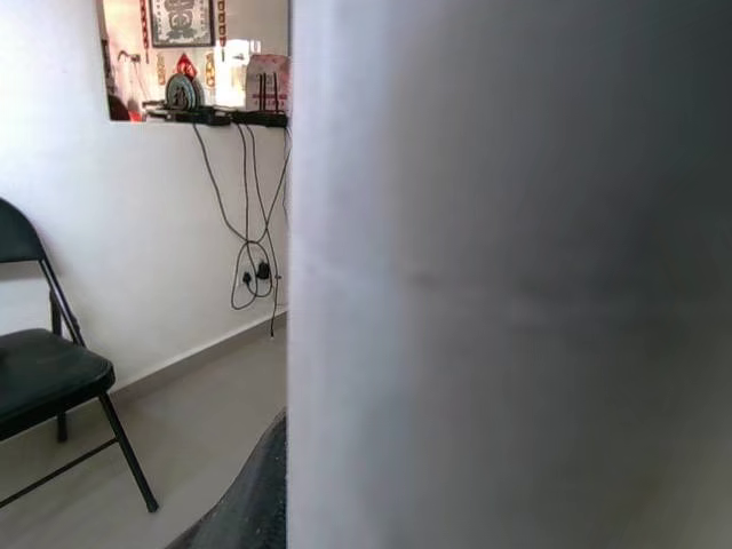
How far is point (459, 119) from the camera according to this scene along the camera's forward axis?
0.196ft

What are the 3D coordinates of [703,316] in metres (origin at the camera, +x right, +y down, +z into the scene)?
(0.041, 0.006, 0.057)

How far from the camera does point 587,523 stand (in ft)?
0.19

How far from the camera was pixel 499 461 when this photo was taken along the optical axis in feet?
0.19

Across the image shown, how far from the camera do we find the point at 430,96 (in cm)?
7.0

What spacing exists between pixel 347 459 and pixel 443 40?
2.39 inches

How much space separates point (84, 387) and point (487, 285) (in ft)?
3.48

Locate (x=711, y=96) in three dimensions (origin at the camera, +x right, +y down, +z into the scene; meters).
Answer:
(0.040, -0.020, 0.054)

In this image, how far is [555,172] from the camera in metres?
0.06

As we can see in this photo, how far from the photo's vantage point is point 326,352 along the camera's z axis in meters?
0.07

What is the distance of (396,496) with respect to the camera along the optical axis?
0.200 ft

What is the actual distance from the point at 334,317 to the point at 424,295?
14 millimetres

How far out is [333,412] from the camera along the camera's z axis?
6.5 cm

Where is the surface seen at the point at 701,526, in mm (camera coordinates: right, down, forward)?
(50, 39, 70)

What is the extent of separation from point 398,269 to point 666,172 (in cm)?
3.4

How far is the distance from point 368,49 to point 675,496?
0.255 ft

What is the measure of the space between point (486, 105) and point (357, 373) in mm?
39

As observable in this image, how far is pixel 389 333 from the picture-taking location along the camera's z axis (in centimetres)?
6.3
